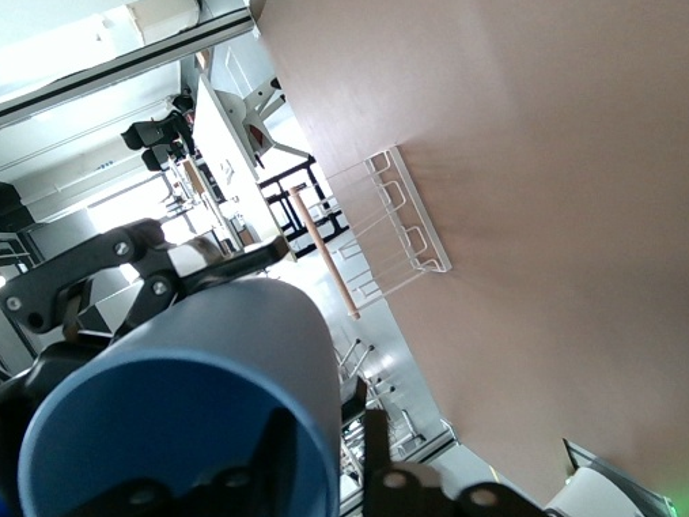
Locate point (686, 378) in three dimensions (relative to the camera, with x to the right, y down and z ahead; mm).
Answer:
(353, 124, 526)

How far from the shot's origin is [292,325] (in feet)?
0.56

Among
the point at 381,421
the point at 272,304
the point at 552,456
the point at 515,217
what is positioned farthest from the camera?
the point at 552,456

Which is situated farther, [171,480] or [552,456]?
[552,456]

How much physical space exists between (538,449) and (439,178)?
0.56m

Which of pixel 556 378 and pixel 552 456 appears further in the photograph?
pixel 552 456

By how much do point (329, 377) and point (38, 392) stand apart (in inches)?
5.99

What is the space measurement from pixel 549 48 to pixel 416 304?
77.0 cm

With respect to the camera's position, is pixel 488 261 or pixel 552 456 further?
pixel 552 456

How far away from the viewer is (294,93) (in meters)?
1.20

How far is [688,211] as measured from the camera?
16.76 inches

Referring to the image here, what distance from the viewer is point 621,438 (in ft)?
2.28

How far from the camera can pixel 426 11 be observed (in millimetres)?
616

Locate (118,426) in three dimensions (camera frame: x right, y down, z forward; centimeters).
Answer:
(-7.5, 5.6, 17.8)

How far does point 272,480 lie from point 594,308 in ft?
1.87

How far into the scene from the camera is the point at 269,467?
0.13 m

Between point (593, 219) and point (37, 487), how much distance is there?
527mm

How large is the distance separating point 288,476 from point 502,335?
77.8 cm

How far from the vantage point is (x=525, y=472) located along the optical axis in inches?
43.22

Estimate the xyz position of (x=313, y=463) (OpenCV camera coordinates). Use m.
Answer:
(-0.009, 0.059, 0.154)

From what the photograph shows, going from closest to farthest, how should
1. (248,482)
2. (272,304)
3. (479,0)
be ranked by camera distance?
(248,482) < (272,304) < (479,0)

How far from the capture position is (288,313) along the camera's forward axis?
6.99 inches

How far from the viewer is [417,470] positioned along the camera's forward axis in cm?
12.7
